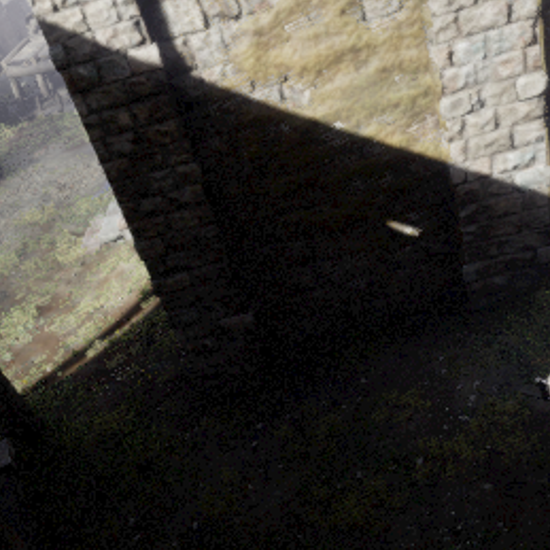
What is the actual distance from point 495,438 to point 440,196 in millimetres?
3627

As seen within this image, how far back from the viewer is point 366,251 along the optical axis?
35.0ft

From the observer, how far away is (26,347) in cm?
1718

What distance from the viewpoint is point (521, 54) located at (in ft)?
29.2

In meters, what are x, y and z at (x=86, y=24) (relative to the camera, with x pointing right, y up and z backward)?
(-2.40, 3.14, -8.62)

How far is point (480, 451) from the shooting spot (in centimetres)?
854

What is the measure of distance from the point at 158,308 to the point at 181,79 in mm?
7720

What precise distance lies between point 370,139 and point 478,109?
1463 millimetres

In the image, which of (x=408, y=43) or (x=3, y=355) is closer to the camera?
(x=408, y=43)

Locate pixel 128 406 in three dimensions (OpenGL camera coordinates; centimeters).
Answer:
(-281, -253, -1275)

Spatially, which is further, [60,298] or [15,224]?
[15,224]

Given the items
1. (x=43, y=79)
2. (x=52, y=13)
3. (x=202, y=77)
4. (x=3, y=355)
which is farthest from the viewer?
(x=43, y=79)

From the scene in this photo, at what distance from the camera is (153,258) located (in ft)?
34.1

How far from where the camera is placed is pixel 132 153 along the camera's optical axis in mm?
9513

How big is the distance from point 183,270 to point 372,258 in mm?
2967

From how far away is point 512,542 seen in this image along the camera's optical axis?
731 cm

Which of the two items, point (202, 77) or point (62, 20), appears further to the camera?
point (202, 77)

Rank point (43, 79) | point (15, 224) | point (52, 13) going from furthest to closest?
point (43, 79)
point (15, 224)
point (52, 13)

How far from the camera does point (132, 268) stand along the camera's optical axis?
60.0ft

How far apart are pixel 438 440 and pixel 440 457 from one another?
42 centimetres

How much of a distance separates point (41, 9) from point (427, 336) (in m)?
7.34

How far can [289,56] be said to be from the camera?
910 cm

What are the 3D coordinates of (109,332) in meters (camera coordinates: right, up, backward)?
(-3.99, -1.39, -16.08)
